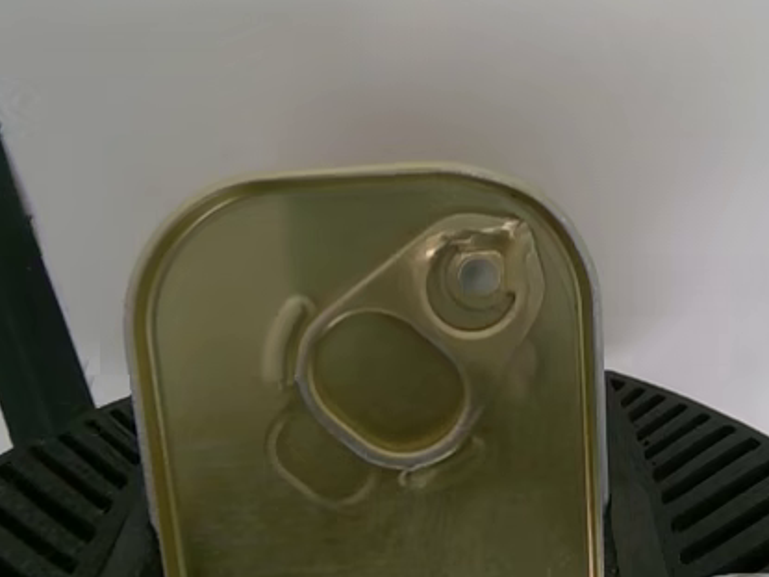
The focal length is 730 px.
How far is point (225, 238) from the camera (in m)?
0.081
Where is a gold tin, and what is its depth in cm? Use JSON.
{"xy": [367, 373], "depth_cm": 8.4}
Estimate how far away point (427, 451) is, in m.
0.085
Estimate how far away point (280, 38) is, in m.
0.142
